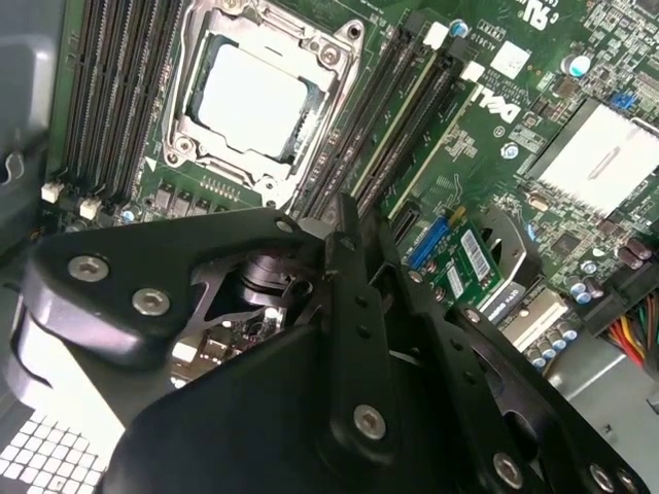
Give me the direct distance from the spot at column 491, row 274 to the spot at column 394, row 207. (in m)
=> I'd say 0.051 metres.
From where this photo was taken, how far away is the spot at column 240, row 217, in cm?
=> About 11.0 centimetres.
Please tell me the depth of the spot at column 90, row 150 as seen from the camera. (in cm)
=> Around 21.0 centimetres.
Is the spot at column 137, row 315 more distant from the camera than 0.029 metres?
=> yep
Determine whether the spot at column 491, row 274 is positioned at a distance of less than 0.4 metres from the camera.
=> yep
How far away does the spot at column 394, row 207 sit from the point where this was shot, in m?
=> About 0.186 metres from the camera.
